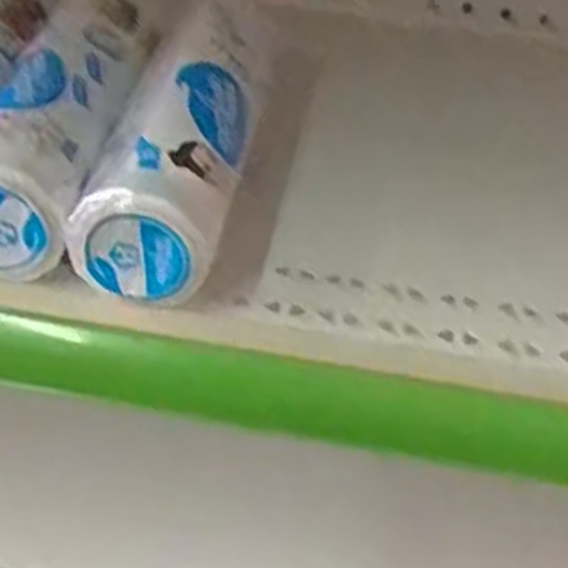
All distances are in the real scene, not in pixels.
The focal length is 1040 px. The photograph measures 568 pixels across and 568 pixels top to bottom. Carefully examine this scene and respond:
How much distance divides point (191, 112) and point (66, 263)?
3.25 inches

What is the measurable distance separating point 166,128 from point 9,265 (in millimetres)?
87

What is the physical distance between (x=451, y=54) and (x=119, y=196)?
33.3 cm

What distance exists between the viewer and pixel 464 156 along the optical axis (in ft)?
2.33

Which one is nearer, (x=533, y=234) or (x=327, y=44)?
(x=327, y=44)

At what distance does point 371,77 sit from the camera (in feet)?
2.07

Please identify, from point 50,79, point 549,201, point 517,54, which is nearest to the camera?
point 50,79

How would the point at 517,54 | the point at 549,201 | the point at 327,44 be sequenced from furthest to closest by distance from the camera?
1. the point at 549,201
2. the point at 517,54
3. the point at 327,44

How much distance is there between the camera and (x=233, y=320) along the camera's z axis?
0.43 m

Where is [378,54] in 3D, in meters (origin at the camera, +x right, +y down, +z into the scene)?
(0.056, -0.137, 0.625)

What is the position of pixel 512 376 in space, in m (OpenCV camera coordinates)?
(0.092, 0.038, 0.425)

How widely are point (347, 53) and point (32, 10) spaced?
0.599 feet

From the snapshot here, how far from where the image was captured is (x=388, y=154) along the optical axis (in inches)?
26.68

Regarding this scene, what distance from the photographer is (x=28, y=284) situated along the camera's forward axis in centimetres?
43.3

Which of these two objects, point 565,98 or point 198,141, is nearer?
point 198,141

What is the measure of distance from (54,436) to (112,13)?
51.3cm

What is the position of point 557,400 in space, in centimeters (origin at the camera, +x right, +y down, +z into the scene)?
(10.9, 4.6, 42.1)

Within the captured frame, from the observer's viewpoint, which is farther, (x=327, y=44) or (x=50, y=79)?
(x=327, y=44)

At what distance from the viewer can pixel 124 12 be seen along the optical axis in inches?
20.90

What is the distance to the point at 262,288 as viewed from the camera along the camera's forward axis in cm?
44.8

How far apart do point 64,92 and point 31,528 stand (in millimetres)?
687

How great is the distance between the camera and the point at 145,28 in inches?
20.63

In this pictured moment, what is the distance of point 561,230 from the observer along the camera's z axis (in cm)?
76.1
